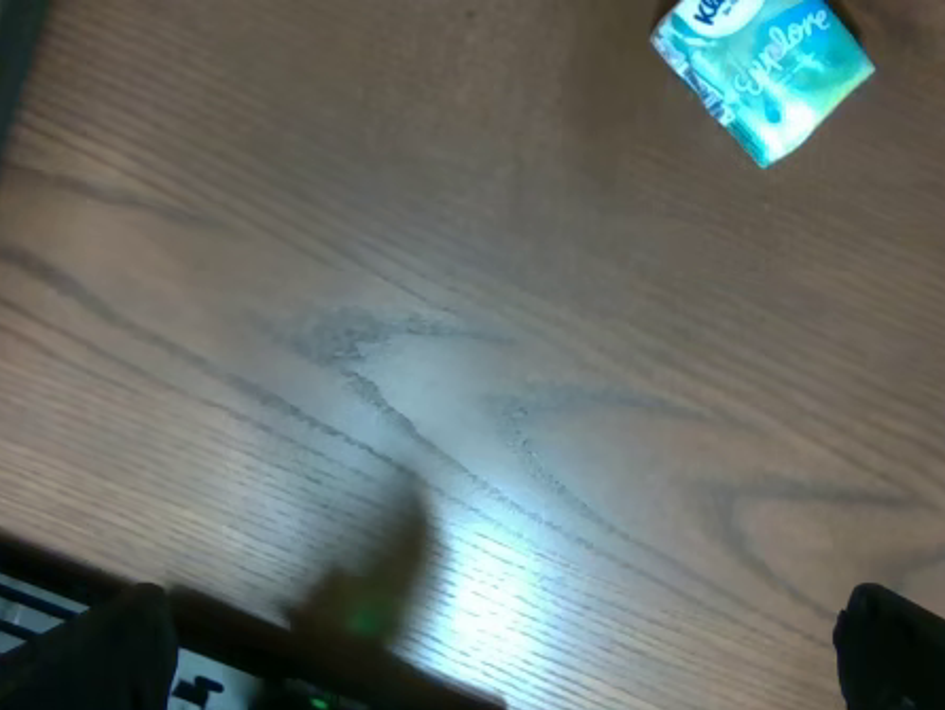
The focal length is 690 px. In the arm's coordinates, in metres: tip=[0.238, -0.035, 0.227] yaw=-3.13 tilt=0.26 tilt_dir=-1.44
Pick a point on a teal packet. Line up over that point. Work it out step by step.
Teal packet: pixel (770, 60)
Spot straight below the gripper: (511, 356)
Error right in the picture ≈ 0.100 m
Error up in the picture ≈ 0.126 m
Picture right, in the arm's axes = (cos(yaw), sin(yaw)) = (cos(-3.13), sin(-3.13)) = (-1.000, -0.012)
Picture up, in the arm's axes = (-sin(yaw), cos(yaw)) = (0.012, -1.000)
Move = error right × picture right + error up × picture up = 0.100 × (-1.000, -0.012) + 0.126 × (0.012, -1.000) = (-0.098, -0.127) m
New position = tip + move = (0.238, -0.035) + (-0.098, -0.127) = (0.140, -0.162) m
Length of the move = √((-0.098)² + (-0.127)²) = 0.160 m
Lined up already (within 0.02 m)? 0.160 ≥ 0.02, so no
